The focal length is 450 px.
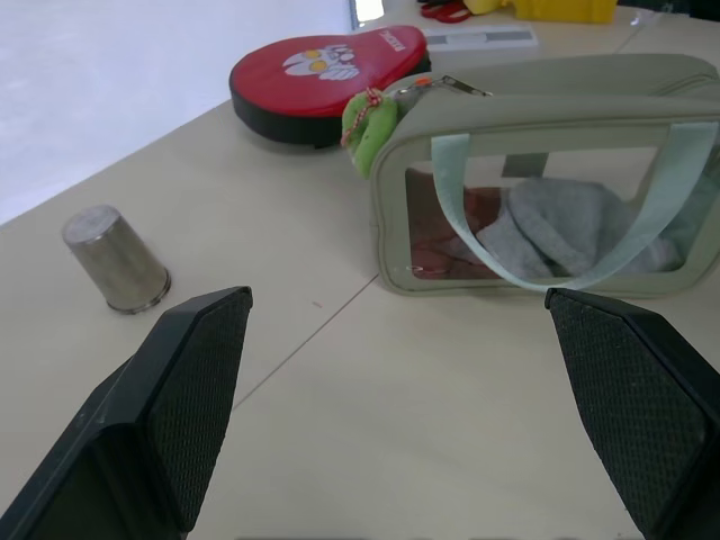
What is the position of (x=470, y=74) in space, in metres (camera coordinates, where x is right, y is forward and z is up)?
(0.075, 0.306, 0.138)

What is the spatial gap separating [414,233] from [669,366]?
0.267 m

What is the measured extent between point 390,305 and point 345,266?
0.063m

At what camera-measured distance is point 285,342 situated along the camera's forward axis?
0.357 m

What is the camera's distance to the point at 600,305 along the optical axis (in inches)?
3.30

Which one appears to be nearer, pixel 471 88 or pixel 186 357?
pixel 186 357

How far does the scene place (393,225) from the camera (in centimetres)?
32.5

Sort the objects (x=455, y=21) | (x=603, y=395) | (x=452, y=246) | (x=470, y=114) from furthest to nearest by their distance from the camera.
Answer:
1. (x=455, y=21)
2. (x=452, y=246)
3. (x=470, y=114)
4. (x=603, y=395)

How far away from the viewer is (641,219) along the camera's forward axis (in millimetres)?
294

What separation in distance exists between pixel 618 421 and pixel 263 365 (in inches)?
11.72

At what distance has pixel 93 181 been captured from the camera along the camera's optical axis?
53.9 cm

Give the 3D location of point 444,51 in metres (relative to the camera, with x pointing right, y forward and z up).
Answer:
(0.114, 0.608, 0.309)

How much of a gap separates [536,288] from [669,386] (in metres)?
0.272

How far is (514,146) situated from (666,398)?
0.234m

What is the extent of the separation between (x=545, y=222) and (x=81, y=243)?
0.358 metres

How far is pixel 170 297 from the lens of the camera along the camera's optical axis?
404 mm

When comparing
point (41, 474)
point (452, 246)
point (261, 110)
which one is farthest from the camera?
point (261, 110)

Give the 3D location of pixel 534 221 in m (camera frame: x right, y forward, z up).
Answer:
(0.131, 0.338, 0.040)

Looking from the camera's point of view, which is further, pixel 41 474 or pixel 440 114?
pixel 440 114

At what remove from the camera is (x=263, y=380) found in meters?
0.336

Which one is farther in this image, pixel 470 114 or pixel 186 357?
pixel 470 114

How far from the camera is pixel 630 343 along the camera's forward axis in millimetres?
72

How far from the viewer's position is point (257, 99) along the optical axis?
0.487 meters
